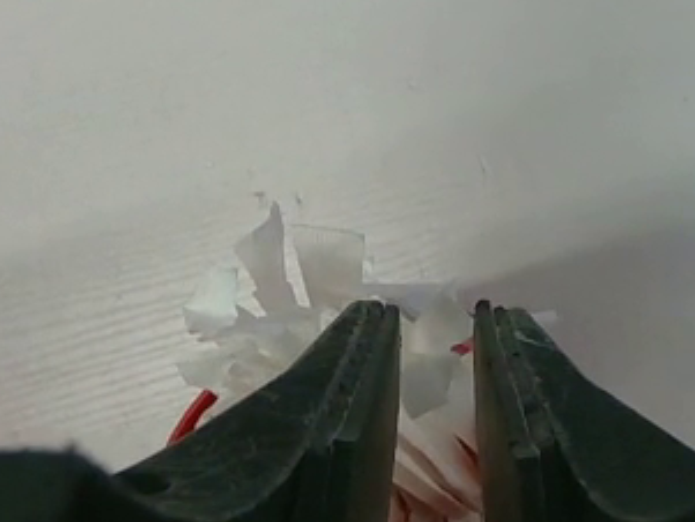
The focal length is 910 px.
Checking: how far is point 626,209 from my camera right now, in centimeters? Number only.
36.4
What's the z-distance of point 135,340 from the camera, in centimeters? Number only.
40.1
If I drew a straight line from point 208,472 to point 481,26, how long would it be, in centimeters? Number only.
32.6
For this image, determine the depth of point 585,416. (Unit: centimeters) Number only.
9.0
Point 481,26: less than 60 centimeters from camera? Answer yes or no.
Yes
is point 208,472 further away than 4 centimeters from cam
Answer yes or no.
Yes
